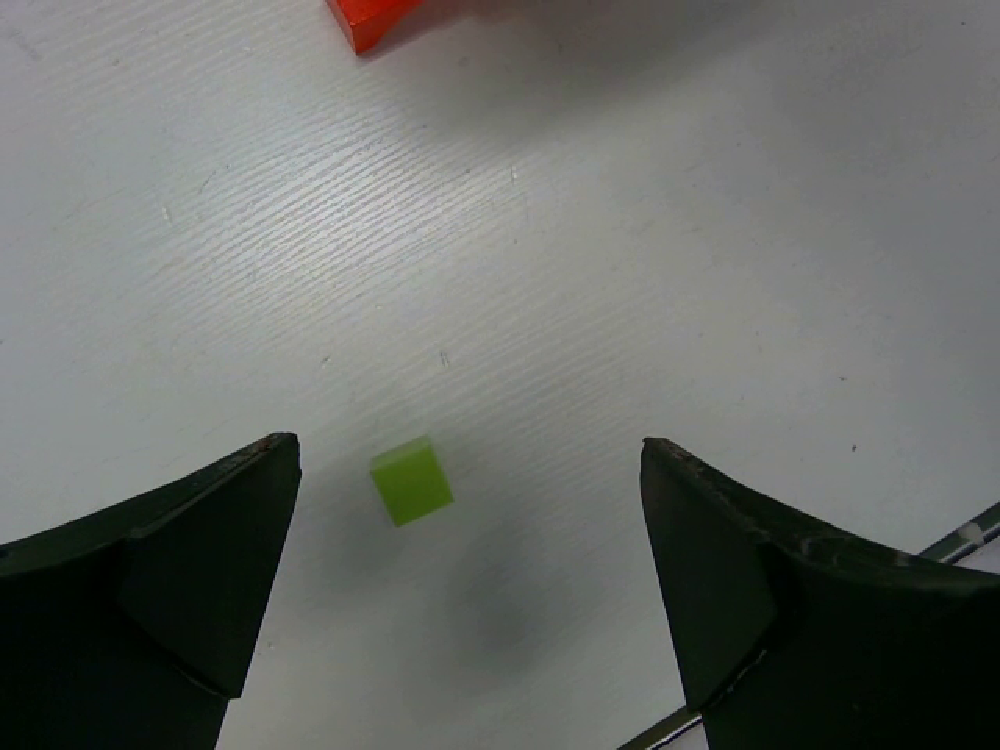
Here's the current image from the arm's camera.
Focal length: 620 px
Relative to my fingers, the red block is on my left.
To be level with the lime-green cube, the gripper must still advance 44 millimetres.
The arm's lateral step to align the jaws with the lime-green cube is 27 millimetres left.
